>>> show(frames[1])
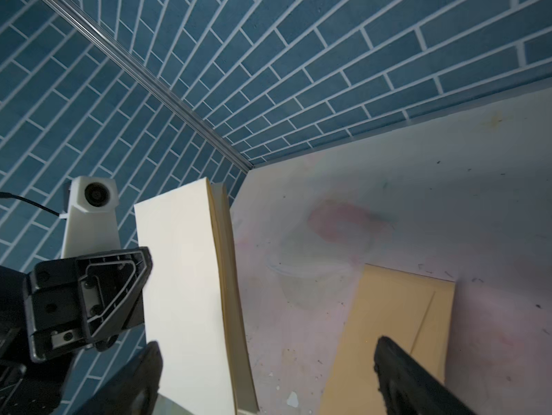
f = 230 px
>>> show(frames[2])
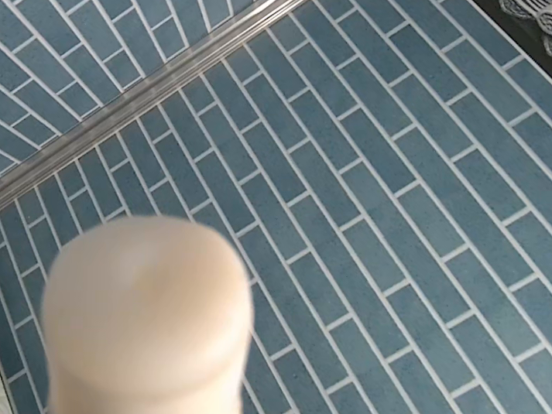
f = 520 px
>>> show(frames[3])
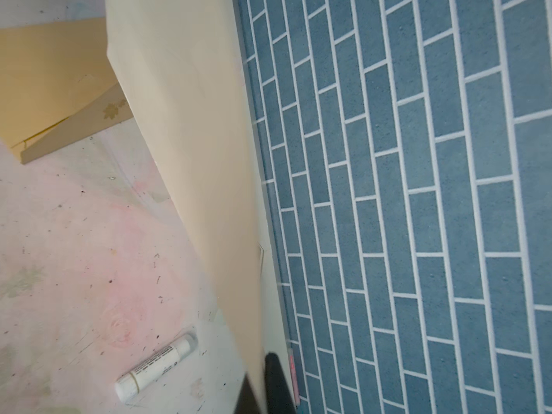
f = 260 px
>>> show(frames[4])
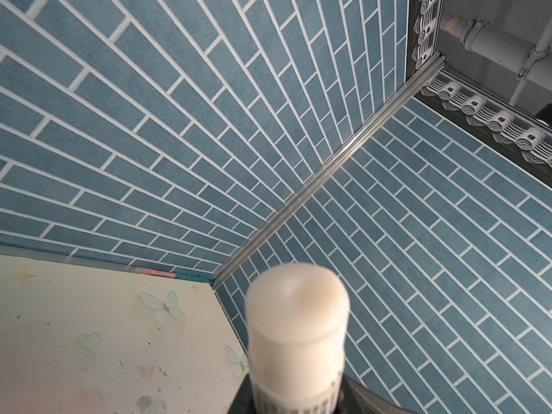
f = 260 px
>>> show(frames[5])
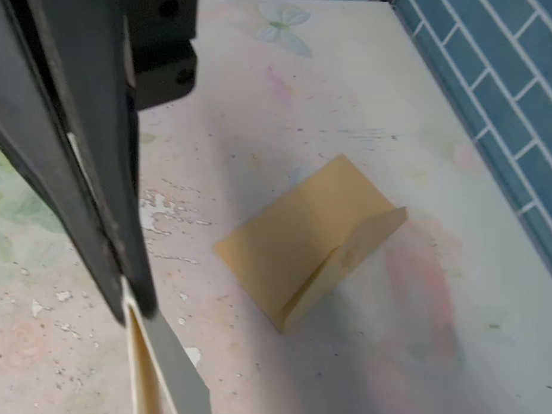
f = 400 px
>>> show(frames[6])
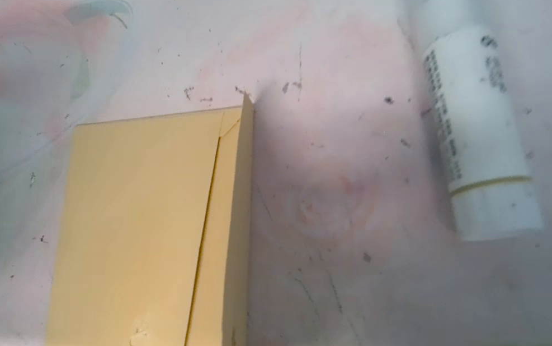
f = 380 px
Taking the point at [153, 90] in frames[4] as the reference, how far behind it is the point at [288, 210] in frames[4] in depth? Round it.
40 cm
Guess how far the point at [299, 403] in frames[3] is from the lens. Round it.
58 cm
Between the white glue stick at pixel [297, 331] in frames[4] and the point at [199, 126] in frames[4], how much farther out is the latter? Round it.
46 cm
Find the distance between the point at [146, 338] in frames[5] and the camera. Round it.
9 cm
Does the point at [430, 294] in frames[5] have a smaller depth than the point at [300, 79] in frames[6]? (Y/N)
N
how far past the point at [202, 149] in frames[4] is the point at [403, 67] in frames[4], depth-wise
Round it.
18 cm
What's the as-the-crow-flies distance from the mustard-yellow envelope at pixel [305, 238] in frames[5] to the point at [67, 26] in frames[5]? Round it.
38 cm
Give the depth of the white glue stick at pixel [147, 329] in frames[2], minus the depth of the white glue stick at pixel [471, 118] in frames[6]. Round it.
-10 cm
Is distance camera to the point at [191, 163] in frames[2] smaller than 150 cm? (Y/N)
Y
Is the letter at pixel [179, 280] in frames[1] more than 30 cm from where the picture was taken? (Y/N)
N
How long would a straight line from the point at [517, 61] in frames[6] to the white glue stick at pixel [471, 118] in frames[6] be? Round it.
5 cm
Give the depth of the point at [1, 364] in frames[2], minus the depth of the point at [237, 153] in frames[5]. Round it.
26 cm
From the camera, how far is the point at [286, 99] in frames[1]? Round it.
56 cm
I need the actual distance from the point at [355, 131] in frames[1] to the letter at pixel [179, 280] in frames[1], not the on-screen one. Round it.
52 cm
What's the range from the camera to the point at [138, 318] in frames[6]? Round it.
17 cm
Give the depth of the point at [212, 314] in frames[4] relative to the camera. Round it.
72 cm
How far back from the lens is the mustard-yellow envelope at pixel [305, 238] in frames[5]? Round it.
46 cm
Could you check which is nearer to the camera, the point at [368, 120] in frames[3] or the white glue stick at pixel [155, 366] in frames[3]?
the white glue stick at pixel [155, 366] in frames[3]
